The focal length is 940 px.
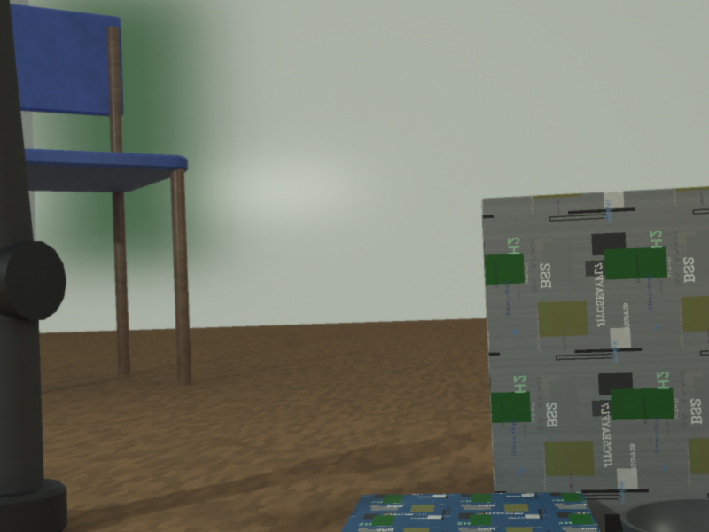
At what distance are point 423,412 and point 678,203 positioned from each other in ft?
2.394

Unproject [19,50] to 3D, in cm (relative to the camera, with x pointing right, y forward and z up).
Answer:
(-75.4, 211.0, 48.5)

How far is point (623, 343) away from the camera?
637mm

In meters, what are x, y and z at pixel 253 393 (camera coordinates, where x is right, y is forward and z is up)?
(-0.180, 1.665, -0.226)

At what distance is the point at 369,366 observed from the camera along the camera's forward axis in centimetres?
214.5

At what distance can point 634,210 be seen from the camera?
638 millimetres

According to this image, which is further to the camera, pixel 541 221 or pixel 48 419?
pixel 48 419

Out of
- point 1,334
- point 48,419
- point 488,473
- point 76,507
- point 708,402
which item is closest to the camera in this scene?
point 708,402

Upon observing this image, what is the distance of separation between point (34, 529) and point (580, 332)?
414 millimetres

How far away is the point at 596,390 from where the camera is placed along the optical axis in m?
0.638

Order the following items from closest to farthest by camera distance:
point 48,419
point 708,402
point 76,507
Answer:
point 708,402 → point 76,507 → point 48,419

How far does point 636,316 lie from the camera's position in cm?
63.6

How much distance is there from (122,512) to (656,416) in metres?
0.429

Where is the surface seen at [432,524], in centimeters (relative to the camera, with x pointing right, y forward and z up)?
(4.6, 56.1, -15.4)

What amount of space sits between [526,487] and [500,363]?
8.6cm

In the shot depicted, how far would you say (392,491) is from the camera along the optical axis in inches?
31.72

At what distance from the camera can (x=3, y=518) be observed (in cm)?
67.2

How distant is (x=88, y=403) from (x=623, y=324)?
1172mm

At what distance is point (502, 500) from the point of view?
61.5 centimetres

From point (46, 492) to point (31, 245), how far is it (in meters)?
0.183

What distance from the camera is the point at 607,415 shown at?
637mm

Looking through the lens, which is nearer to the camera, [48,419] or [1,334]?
[1,334]

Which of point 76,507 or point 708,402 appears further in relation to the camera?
point 76,507
